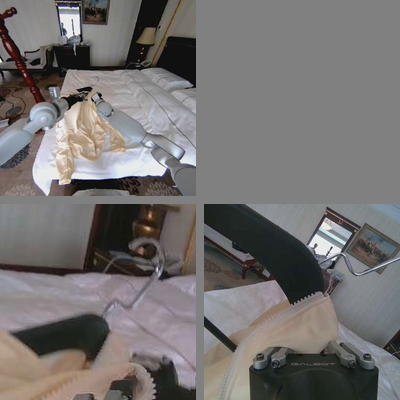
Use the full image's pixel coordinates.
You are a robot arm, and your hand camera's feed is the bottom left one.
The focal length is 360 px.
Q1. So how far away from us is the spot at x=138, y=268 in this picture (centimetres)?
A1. approx. 247.7 centimetres

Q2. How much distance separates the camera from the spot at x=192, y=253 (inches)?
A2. approx. 104.3 inches

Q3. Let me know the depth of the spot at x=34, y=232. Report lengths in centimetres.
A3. approx. 377.2 centimetres

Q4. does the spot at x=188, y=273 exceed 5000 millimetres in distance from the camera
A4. no

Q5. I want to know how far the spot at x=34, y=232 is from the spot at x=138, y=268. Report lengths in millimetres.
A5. approx. 1656 millimetres

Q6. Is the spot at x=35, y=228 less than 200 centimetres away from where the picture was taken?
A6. no

